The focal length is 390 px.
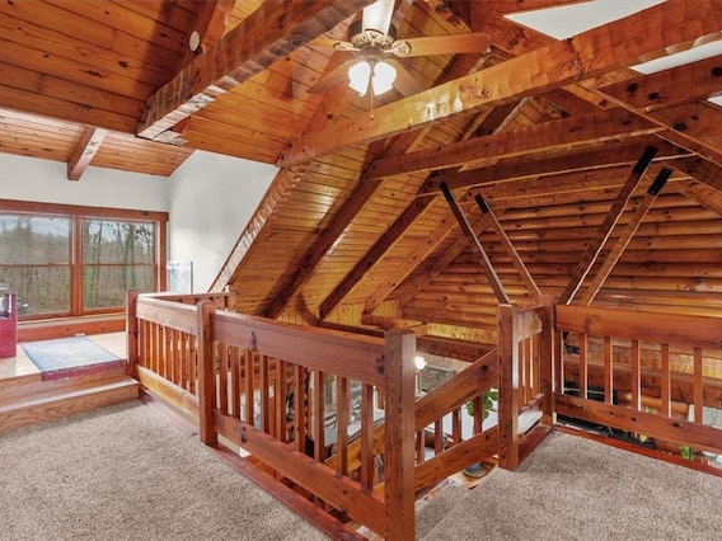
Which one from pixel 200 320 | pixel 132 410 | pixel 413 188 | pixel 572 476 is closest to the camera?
pixel 572 476

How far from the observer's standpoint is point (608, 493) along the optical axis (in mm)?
1882

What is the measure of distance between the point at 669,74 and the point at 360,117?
1.80 meters

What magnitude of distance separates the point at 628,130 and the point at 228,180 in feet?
12.1

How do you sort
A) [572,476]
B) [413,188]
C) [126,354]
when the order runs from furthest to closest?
[413,188] → [126,354] → [572,476]

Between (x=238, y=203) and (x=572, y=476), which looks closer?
(x=572, y=476)

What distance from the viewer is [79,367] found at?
3168mm

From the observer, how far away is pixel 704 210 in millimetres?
3903

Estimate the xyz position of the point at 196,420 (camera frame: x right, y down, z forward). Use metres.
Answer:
(-1.14, 1.04, 2.68)

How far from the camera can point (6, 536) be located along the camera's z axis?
1607mm

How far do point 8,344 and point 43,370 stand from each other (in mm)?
670

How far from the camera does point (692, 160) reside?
3.17m

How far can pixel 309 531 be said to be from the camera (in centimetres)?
161

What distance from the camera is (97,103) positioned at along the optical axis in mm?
2501

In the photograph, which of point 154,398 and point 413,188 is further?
point 413,188

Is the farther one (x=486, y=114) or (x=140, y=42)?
(x=486, y=114)

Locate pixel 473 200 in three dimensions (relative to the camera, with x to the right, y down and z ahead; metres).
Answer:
(1.46, -0.92, 4.99)

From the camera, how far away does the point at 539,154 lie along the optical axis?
3925 mm

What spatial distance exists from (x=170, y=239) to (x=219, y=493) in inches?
175

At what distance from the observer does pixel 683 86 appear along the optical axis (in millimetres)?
1930

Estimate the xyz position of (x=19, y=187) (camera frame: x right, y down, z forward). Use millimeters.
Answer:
(-3819, -934, 4353)

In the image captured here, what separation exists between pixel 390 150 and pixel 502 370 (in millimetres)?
2528

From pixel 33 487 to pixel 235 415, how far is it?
99 centimetres
